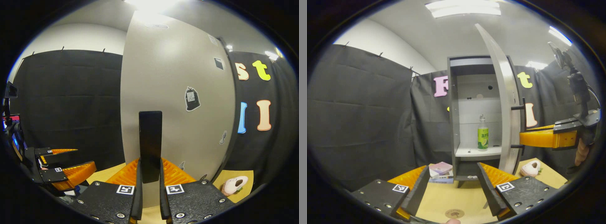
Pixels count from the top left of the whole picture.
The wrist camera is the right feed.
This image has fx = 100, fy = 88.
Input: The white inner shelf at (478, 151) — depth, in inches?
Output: Roughly 22.8 inches.
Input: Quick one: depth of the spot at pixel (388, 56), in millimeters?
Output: Roughly 1148 millimeters.
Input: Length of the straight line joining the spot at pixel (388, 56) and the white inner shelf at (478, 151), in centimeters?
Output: Roughly 197.3 centimeters.
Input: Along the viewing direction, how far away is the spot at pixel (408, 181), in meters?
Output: Roughly 0.076 meters.
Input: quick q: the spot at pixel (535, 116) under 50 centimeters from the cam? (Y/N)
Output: N.
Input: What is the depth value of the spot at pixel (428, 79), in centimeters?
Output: Roughly 146.5 centimeters.
